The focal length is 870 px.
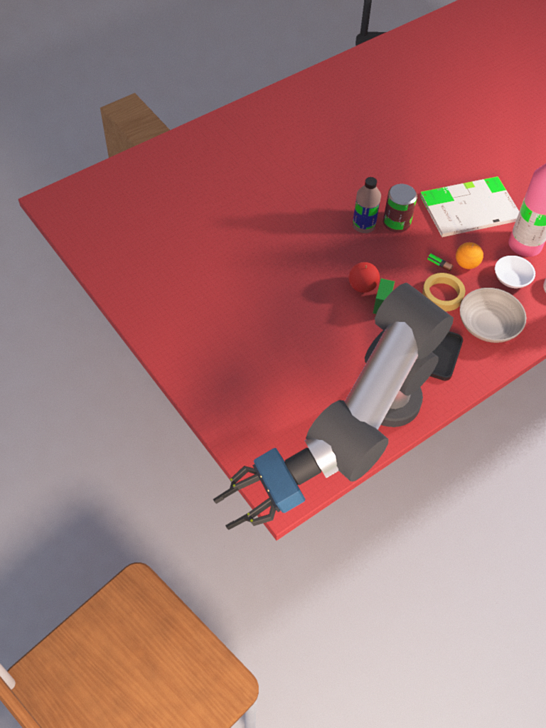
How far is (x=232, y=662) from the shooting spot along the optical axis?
197.3 centimetres

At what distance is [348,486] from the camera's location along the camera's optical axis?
6.161 feet

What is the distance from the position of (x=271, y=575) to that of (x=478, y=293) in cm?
103.6

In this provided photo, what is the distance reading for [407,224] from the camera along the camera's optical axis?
7.445ft

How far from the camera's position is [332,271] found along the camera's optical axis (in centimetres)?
221.2

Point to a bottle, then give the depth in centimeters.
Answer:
[367, 206], 220.5 centimeters

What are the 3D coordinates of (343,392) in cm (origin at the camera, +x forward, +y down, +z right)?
(201.1, 6.5, 16.3)

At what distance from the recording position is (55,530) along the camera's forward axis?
103.35 inches

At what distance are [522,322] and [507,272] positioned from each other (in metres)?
0.178

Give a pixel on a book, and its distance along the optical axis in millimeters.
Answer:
(470, 206), 2332 millimeters

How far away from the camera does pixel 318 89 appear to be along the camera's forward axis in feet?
8.538

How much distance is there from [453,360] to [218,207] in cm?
74.9

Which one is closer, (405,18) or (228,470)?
(228,470)

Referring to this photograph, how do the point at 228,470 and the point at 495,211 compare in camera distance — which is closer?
the point at 228,470

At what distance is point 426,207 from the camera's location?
2.343 metres

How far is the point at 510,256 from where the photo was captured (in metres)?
2.214

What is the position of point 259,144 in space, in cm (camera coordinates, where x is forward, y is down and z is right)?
(246.3, -62.0, -3.7)

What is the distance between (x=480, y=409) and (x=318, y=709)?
1.112 metres
